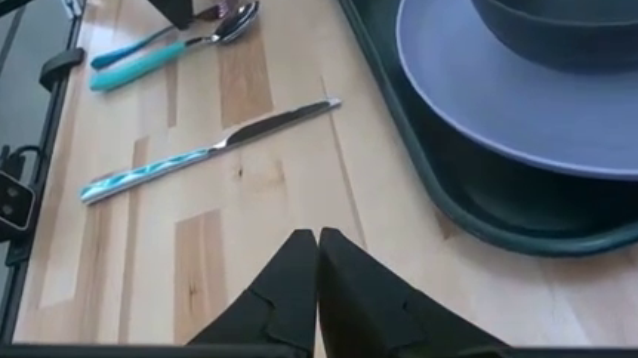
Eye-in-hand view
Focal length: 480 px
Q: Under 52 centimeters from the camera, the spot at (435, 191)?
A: Yes.
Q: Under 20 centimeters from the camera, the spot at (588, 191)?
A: No.
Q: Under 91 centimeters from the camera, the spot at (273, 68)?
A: Yes.
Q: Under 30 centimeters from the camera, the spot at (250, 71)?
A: No.
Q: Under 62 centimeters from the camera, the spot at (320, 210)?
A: Yes.
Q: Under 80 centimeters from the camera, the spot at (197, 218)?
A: Yes.
